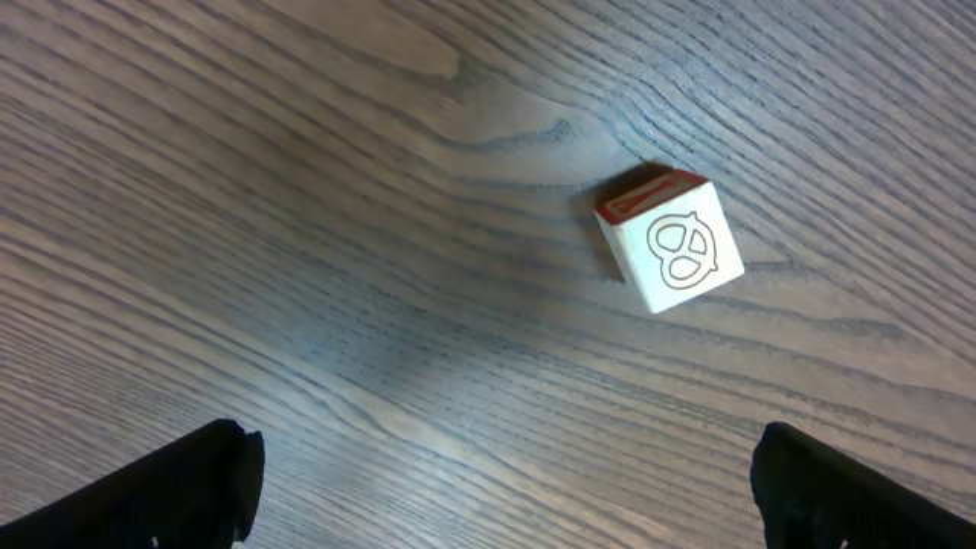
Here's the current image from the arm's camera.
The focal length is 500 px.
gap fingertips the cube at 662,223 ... 8.1 centimetres
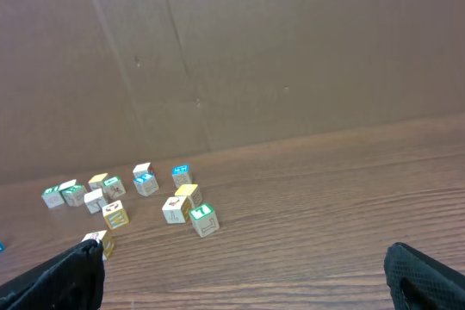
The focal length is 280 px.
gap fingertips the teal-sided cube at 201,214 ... 30.0 centimetres
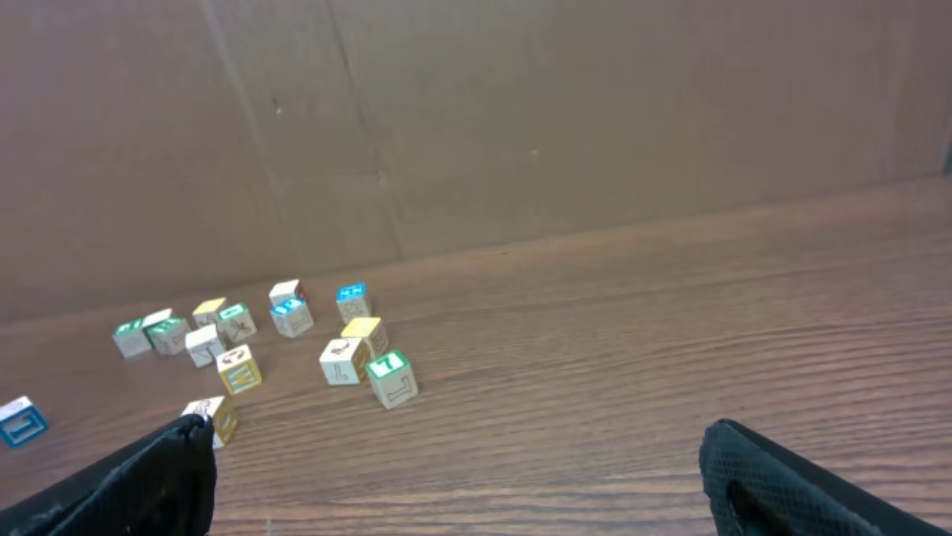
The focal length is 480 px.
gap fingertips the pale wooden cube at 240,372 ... 41.5 centimetres
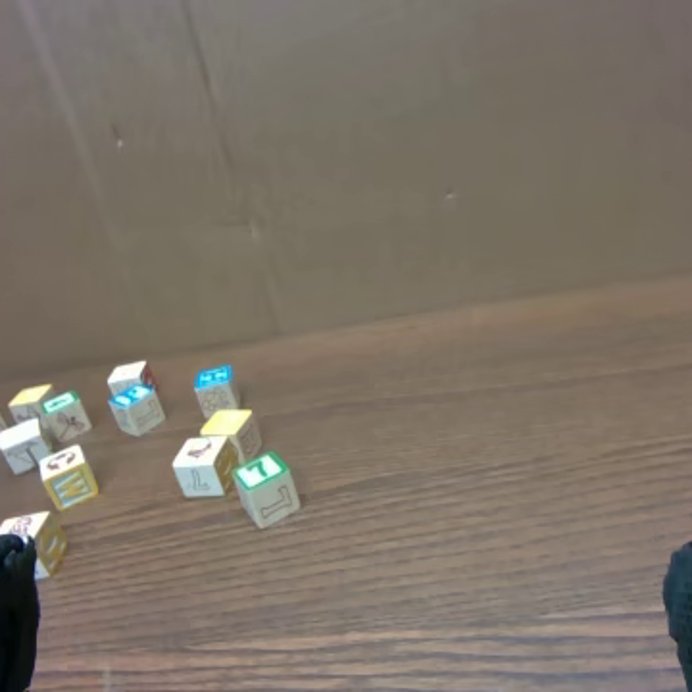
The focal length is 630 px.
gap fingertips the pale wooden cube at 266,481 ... 29.8 centimetres
